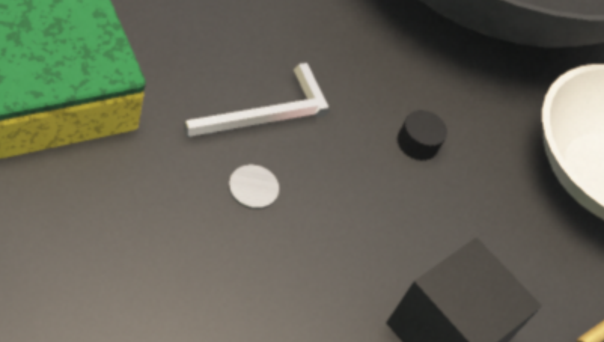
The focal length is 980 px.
**Question:** Is the spot at pixel (542, 94) out past 20 cm from the camera? Write 1 for yes and 0 for no.
**Answer:** 1

**Question:** What's the distance to the spot at pixel (538, 232) from the camera position? (Unit: centimetres)
**Answer:** 44.2

**Question:** Tell me the distance between the camera and the spot at pixel (576, 318). (Unit: centimetres)
**Answer:** 42.0

